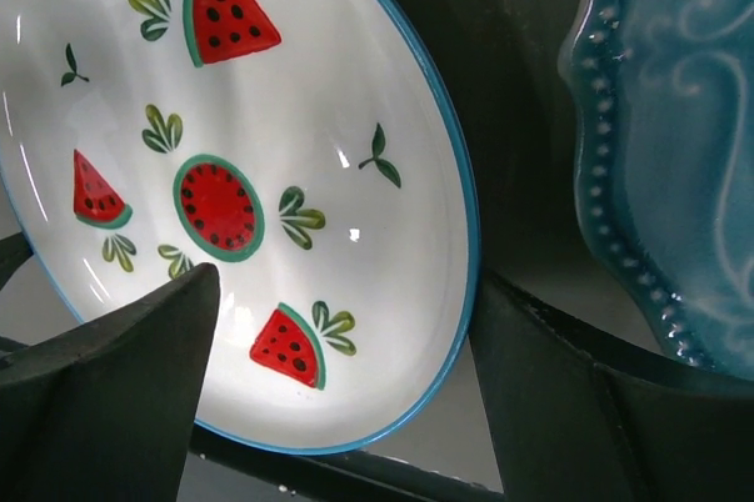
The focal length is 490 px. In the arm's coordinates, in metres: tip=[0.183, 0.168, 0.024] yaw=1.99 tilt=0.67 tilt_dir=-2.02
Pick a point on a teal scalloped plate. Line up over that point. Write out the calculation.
Teal scalloped plate: at (679, 127)
Where the gripper would land: (355, 260)
Offset right in the picture ≈ 0.077 m
Offset up in the picture ≈ 0.053 m
Picture right, in the arm's axes = (cos(yaw), sin(yaw)) = (cos(1.99), sin(1.99)) = (-0.407, 0.913)
Picture up, in the arm's axes = (-sin(yaw), cos(yaw)) = (-0.913, -0.407)
Move = offset right × picture right + offset up × picture up = 0.077 × (-0.407, 0.913) + 0.053 × (-0.913, -0.407) = (-0.080, 0.049) m
New position = tip + move = (0.183, 0.168) + (-0.080, 0.049) = (0.103, 0.217) m
Distance to move = √((-0.080)² + 0.049²) = 0.094 m
Lined up to begin with (within 0.02 m)? 0.094 ≥ 0.02, so no
